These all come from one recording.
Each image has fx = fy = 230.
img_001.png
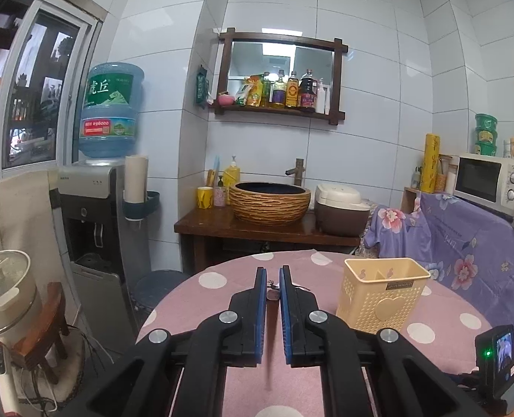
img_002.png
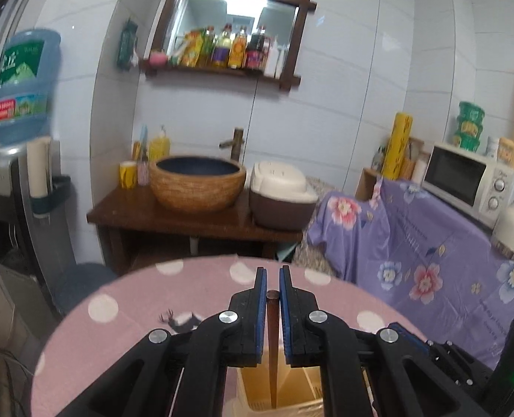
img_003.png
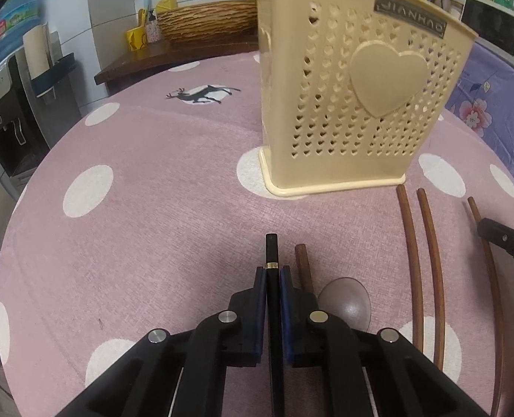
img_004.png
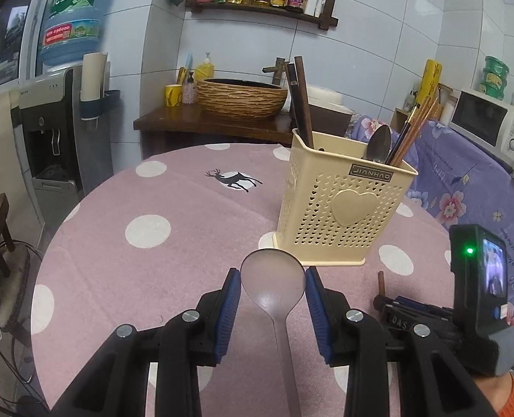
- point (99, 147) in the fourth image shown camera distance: 30in
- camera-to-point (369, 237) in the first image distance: 35in
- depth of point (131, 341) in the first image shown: 32in
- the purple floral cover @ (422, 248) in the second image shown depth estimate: 28in
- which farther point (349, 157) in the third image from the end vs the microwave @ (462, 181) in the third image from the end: Point (349, 157) in the third image from the end
